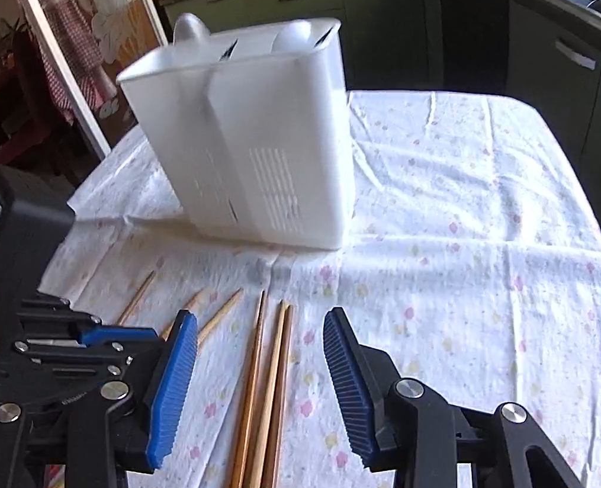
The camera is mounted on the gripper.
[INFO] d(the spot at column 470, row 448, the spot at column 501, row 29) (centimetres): 110.2
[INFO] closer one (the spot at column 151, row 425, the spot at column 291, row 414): spot at column 151, row 425
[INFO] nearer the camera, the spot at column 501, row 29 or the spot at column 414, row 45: spot at column 501, row 29
